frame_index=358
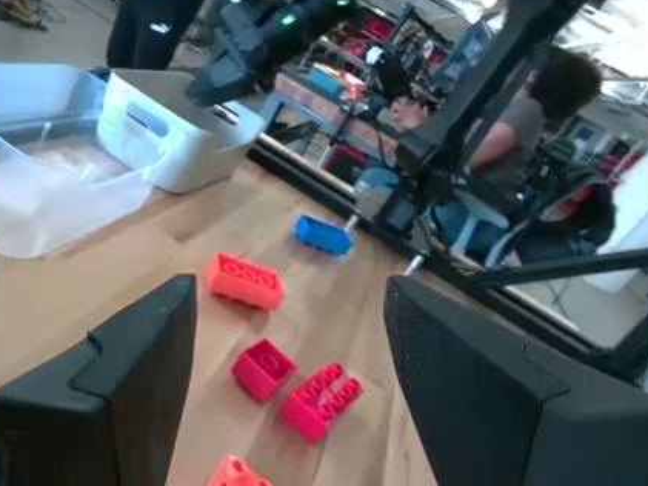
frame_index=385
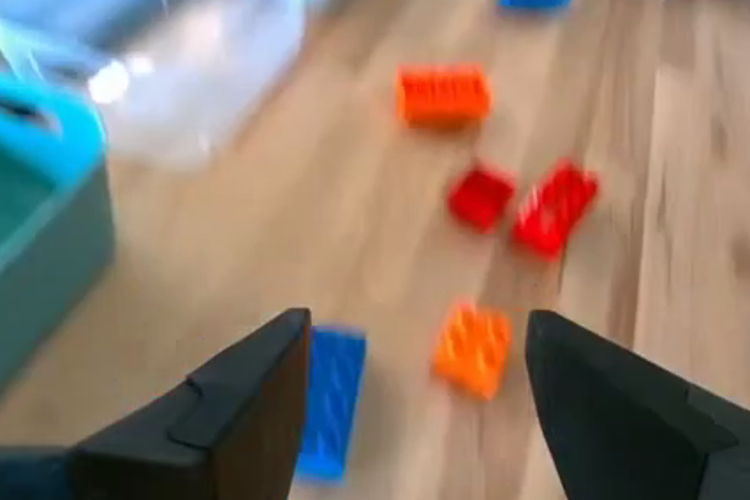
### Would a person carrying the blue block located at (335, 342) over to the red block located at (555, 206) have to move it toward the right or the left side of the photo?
Right

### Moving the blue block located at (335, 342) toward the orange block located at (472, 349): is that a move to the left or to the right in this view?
Right

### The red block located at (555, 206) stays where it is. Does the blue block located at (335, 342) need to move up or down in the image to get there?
Up

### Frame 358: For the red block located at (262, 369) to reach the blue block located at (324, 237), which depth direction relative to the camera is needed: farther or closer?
Farther

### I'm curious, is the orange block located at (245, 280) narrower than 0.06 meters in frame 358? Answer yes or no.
Yes

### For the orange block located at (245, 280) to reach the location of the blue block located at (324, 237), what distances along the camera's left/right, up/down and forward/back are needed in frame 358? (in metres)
Right by 0.090 meters, up by 0.027 meters and forward by 0.181 meters

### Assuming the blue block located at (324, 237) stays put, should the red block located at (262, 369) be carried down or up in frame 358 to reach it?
Up

